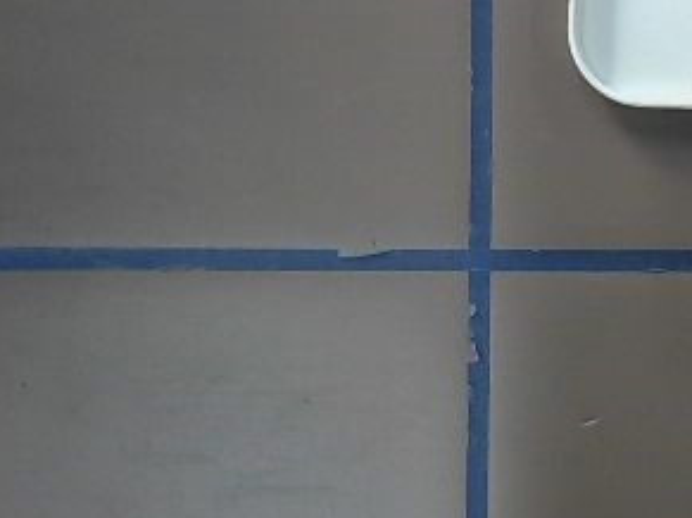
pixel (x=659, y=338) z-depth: 489 millimetres
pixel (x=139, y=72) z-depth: 526 millimetres
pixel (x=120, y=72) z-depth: 527 millimetres
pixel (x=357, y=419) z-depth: 509 millimetres
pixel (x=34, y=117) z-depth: 533 millimetres
